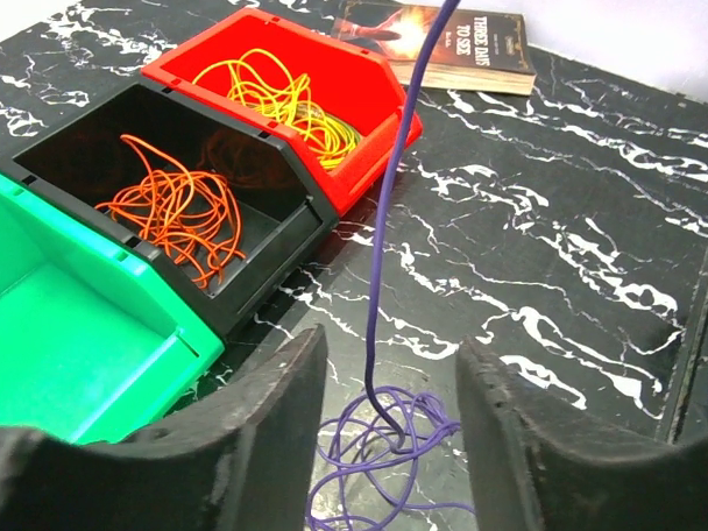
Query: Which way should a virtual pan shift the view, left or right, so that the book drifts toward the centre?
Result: Right.
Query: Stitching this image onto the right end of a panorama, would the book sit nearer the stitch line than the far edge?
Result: No.
